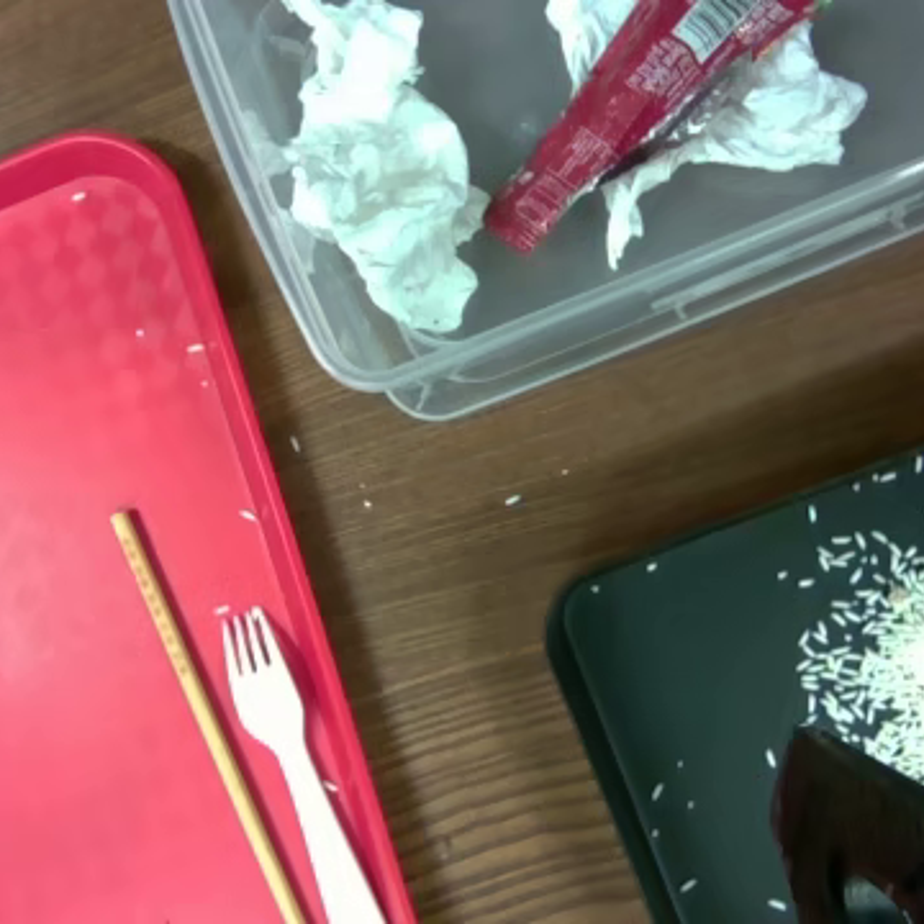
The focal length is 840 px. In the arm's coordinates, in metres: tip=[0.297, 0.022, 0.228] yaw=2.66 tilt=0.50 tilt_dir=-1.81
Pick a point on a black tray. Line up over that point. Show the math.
Black tray: at (691, 694)
Where the gripper would land: (454, 579)
Error right in the picture ≈ 0.089 m
Error up in the picture ≈ -0.041 m
Picture right, in the arm's axes = (cos(yaw), sin(yaw)) = (cos(2.66), sin(2.66)) = (-0.886, 0.463)
Picture up, in the arm's axes = (-sin(yaw), cos(yaw)) = (-0.463, -0.886)
Move = error right × picture right + error up × picture up = 0.089 × (-0.886, 0.463) + (-0.041) × (-0.463, -0.886) = (-0.060, 0.078) m
Target = tip + move = (0.297, 0.022) + (-0.060, 0.078) = (0.237, 0.100) m
Length of the move = √((-0.060)² + 0.078²) = 0.098 m
Lined up before moving (within 0.02 m)? 0.098 ≥ 0.02, so no
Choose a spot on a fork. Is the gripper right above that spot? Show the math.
Fork: at (293, 773)
Where the gripper would land: (454, 579)
Error right in the picture ≈ -0.062 m
Error up in the picture ≈ -0.078 m
Picture right, in the arm's axes = (cos(yaw), sin(yaw)) = (cos(2.66), sin(2.66)) = (-0.886, 0.463)
Picture up, in the arm's axes = (-sin(yaw), cos(yaw)) = (-0.463, -0.886)
Move = error right × picture right + error up × picture up = -0.062 × (-0.886, 0.463) + (-0.078) × (-0.463, -0.886) = (0.091, 0.040) m
Target = tip + move = (0.297, 0.022) + (0.091, 0.040) = (0.388, 0.062) m
Length of the move = √(0.091² + 0.040²) = 0.099 m
Lined up (within 0.02 m)? 0.099 ≥ 0.02, so no
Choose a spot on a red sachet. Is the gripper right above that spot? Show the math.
Red sachet: at (653, 91)
Where the gripper would land: (454, 579)
Error right in the picture ≈ 0.071 m
Error up in the picture ≈ 0.175 m
Picture right, in the arm's axes = (cos(yaw), sin(yaw)) = (cos(2.66), sin(2.66)) = (-0.886, 0.463)
Picture up, in the arm's axes = (-sin(yaw), cos(yaw)) = (-0.463, -0.886)
Move = error right × picture right + error up × picture up = 0.071 × (-0.886, 0.463) + 0.175 × (-0.463, -0.886) = (-0.144, -0.122) m
Target = tip + move = (0.297, 0.022) + (-0.144, -0.122) = (0.153, -0.100) m
Length of the move = √((-0.144)² + (-0.122)²) = 0.189 m
Lined up (within 0.02 m)? 0.189 ≥ 0.02, so no
